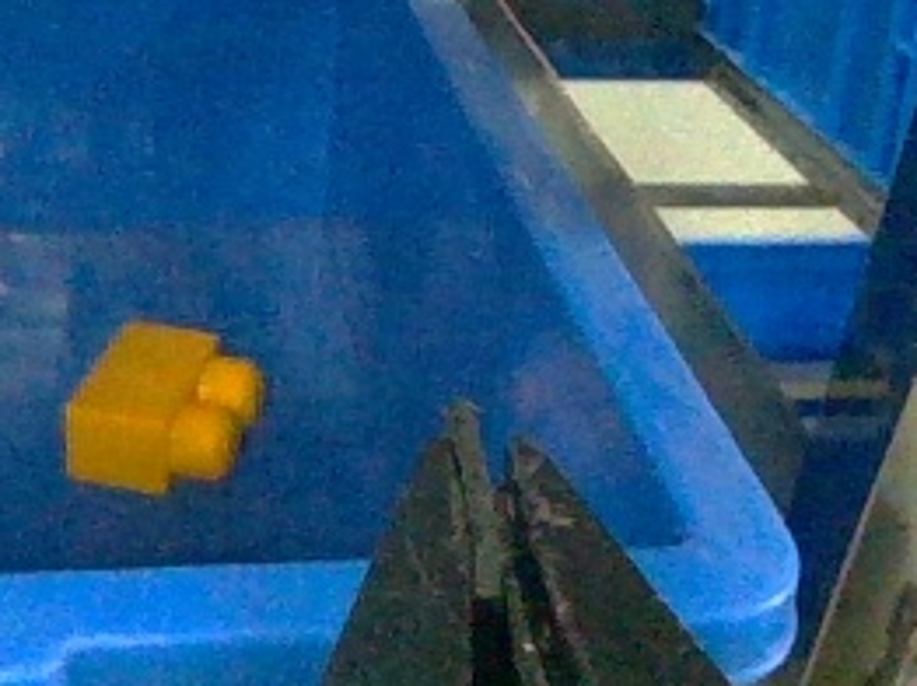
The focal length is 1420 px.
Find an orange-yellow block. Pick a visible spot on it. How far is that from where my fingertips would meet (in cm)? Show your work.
Where the fingertips would meet: pixel (474, 498), depth ≈ 10.0 cm
Orange-yellow block: pixel (162, 411), depth ≈ 49.8 cm
Ahead = object depth − fingertip depth = 49.8 − 10.0 = 39.8 cm
Right of the fingertips ≈ -7.5 cm
Down from the fingertips ≈ 5.9 cm
Straight-line distance = √(ahead² + right² + down²) = √(39.8² + (-7.5)² + 5.9²) = 40.9 cm
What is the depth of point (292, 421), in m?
0.55
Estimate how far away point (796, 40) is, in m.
0.95
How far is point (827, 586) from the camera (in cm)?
39.8
